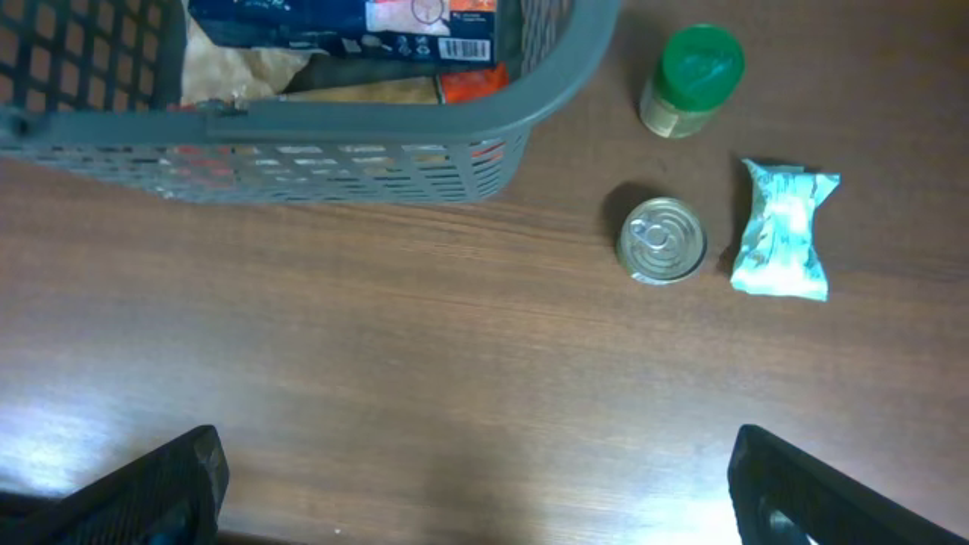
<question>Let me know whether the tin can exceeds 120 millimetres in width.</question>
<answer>no</answer>
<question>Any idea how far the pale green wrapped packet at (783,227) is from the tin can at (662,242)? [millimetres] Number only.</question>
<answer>106</answer>
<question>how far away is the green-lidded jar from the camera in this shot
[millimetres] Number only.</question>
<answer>399</answer>
